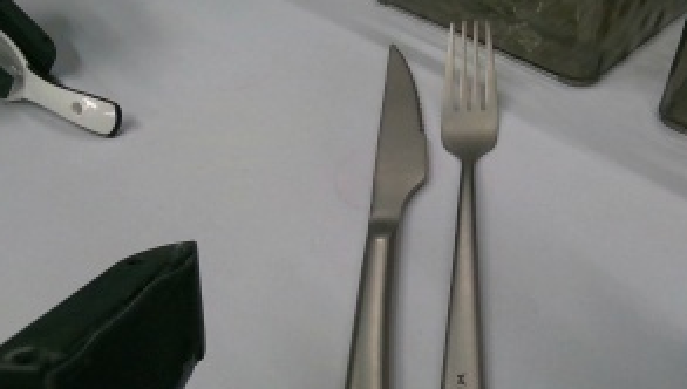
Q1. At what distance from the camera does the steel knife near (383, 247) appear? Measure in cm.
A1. 17.6

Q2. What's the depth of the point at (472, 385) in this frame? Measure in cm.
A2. 13.8

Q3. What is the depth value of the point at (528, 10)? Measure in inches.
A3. 8.6

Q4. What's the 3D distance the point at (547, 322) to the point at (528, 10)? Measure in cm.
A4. 14.0

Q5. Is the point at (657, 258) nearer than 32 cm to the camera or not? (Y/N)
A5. Y

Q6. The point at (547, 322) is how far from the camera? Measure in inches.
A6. 5.8

